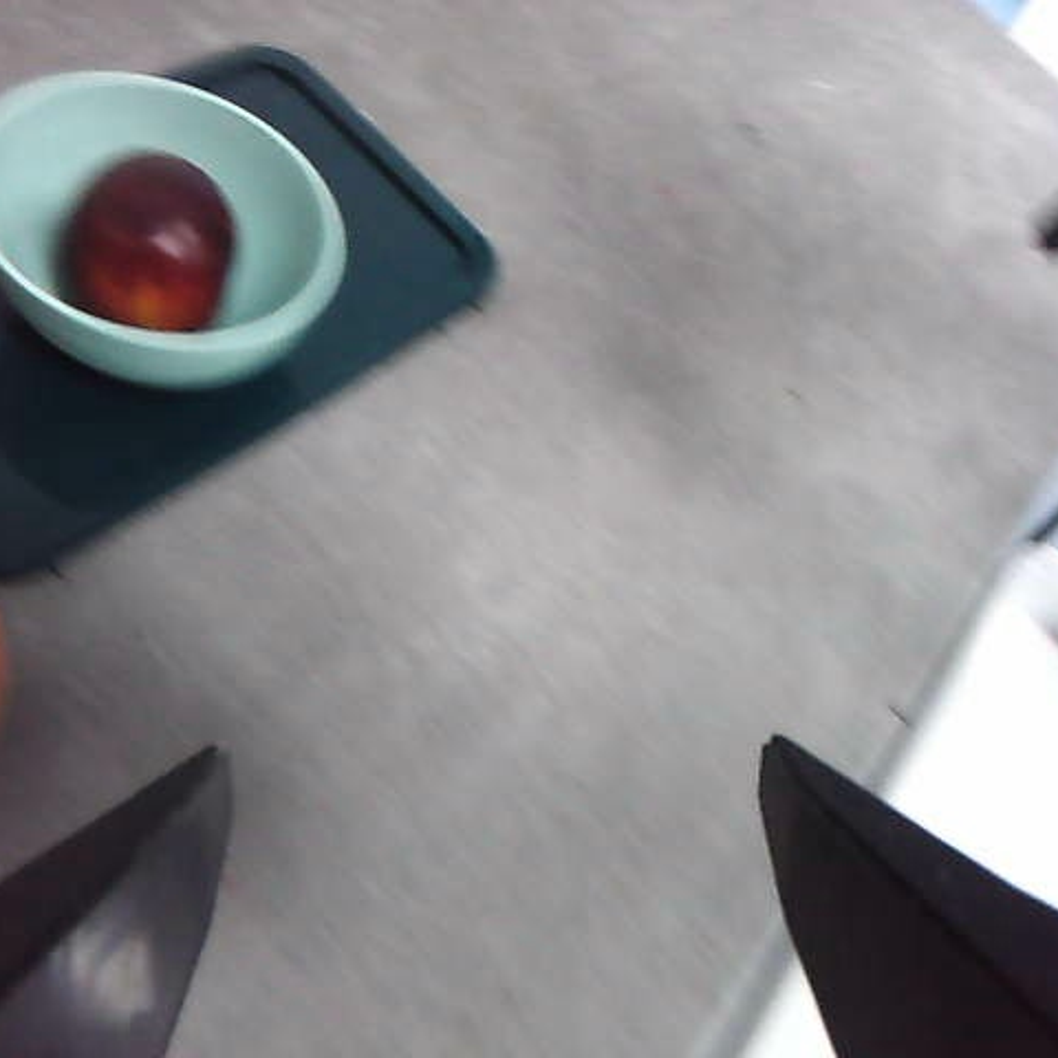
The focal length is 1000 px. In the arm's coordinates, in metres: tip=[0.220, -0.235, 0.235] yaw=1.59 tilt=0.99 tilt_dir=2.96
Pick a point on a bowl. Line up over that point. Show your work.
Bowl: pixel (29, 155)
Going straight down, the gripper lands at: (295, 1030)
Offset right in the picture ≈ -0.130 m
Offset up in the picture ≈ 0.268 m
Picture right, in the arm's axes = (cos(yaw), sin(yaw)) = (cos(1.59), sin(1.59)) = (-0.019, 1.000)
Picture up, in the arm's axes = (-sin(yaw), cos(yaw)) = (-1.000, -0.019)
Move = offset right × picture right + offset up × picture up = -0.130 × (-0.019, 1.000) + 0.268 × (-1.000, -0.019) = (-0.266, -0.135) m
Goal = tip + move = (0.220, -0.235) + (-0.266, -0.135) = (-0.046, -0.370) m
Length of the move = √((-0.266)² + (-0.135)²) = 0.298 m
Lined up before the move (within 0.02 m)? 0.298 ≥ 0.02, so no
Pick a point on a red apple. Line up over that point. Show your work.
Red apple: pixel (146, 247)
Going straight down, the gripper lands at: (295, 1030)
Offset right in the picture ≈ -0.083 m
Offset up in the picture ≈ 0.225 m
Picture right, in the arm's axes = (cos(yaw), sin(yaw)) = (cos(1.59), sin(1.59)) = (-0.019, 1.000)
Picture up, in the arm's axes = (-sin(yaw), cos(yaw)) = (-1.000, -0.019)
Move = offset right × picture right + offset up × picture up = -0.083 × (-0.019, 1.000) + 0.225 × (-1.000, -0.019) = (-0.223, -0.087) m
Goal = tip + move = (0.220, -0.235) + (-0.223, -0.087) = (-0.003, -0.322) m
Length of the move = √((-0.223)² + (-0.087)²) = 0.239 m
Lined up before the move (within 0.02 m)? 0.239 ≥ 0.02, so no
